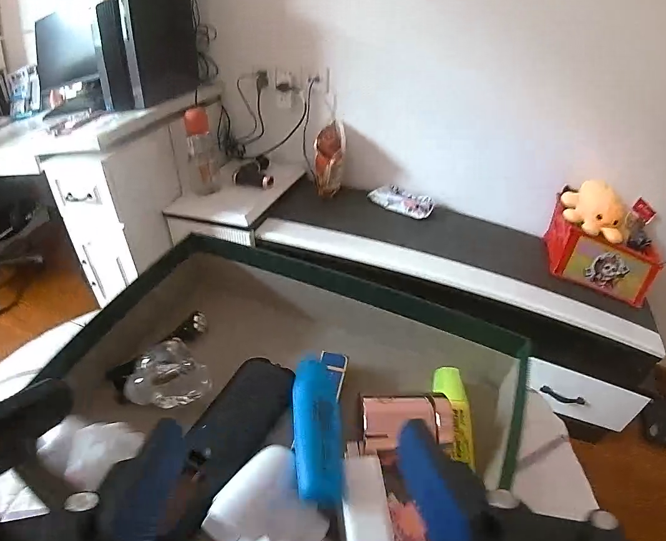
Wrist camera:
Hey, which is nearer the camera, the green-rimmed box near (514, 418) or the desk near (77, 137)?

green-rimmed box

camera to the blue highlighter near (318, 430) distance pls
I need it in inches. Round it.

7

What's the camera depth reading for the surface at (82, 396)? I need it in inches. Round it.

9

